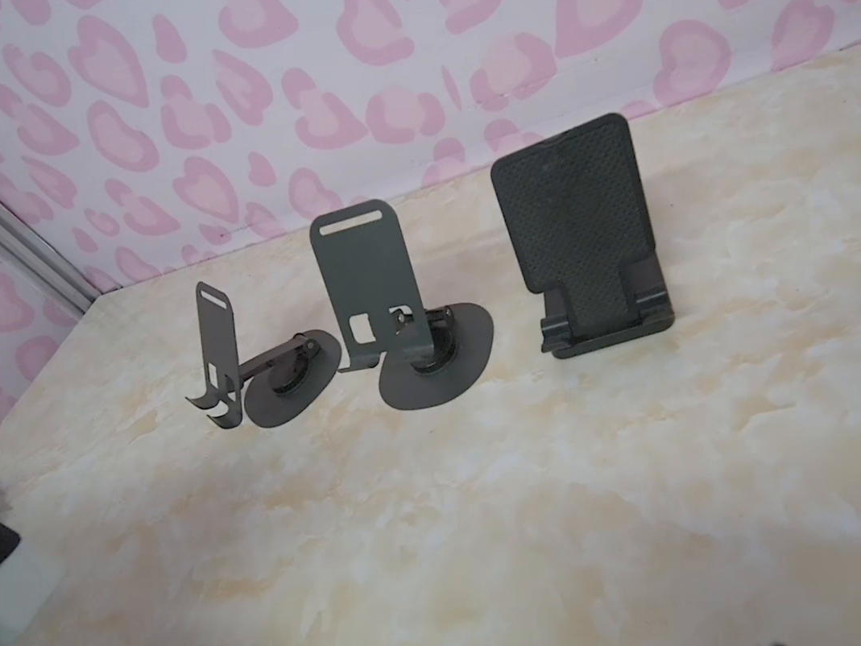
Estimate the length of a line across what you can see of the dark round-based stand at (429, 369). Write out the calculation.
True size ≈ 8.4 cm
Endpoints: (387, 403), (492, 320)
Size in the image = √((492 - 387)² + (403 - 320)²) = 134 px
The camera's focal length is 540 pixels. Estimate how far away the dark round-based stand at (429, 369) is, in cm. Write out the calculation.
Distance from the camera = focal length · true size / size in the image = 540 · 8.4 / 134 = 33.9 cm
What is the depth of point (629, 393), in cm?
27.7
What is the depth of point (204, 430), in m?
0.41
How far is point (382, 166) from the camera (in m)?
0.54
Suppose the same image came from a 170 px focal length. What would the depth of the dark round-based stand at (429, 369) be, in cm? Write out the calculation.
Distance from the camera = focal length · true size / size in the image = 170 · 8.4 / 134 = 10.7 cm
